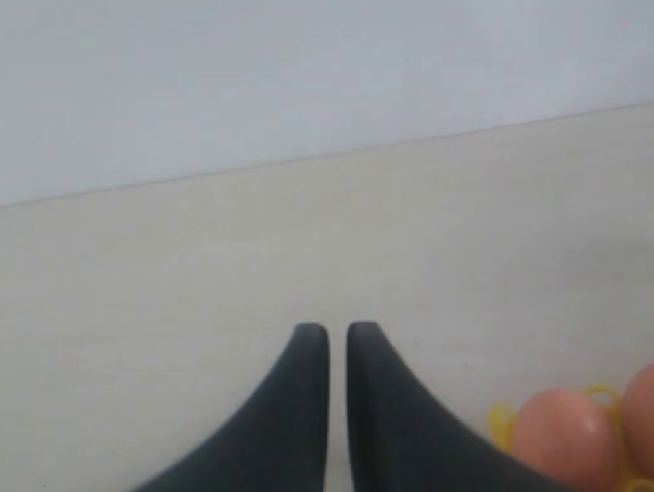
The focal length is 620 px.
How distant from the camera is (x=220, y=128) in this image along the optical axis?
20.16 inches

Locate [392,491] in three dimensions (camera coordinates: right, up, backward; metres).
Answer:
(0.006, -0.024, -0.062)

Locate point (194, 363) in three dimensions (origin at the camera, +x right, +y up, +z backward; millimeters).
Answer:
(-72, -63, -343)

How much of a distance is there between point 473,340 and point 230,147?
11.28 inches

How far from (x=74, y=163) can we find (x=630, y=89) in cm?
45.8

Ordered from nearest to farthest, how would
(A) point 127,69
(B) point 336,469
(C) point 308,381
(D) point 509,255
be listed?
(C) point 308,381 → (B) point 336,469 → (D) point 509,255 → (A) point 127,69

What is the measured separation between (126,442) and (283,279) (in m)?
0.129

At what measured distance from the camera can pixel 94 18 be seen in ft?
1.519

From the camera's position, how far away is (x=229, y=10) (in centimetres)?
45.8

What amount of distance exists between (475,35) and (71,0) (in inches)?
11.71

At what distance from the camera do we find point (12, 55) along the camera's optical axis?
48.1 centimetres

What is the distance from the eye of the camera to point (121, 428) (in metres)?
0.317

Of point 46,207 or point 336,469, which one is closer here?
point 336,469

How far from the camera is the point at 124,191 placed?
1.739 ft

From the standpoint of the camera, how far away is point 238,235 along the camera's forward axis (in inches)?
17.37

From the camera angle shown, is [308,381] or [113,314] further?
[113,314]

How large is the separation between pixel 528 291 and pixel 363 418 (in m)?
0.274

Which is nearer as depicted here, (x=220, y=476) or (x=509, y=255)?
(x=220, y=476)

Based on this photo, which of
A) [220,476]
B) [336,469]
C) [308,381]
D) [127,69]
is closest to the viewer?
[220,476]

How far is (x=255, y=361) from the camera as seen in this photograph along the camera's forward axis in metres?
0.336

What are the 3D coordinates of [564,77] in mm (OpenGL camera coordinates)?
(185, 132, -485)

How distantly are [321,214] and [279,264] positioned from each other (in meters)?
0.058

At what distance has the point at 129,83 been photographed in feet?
1.608
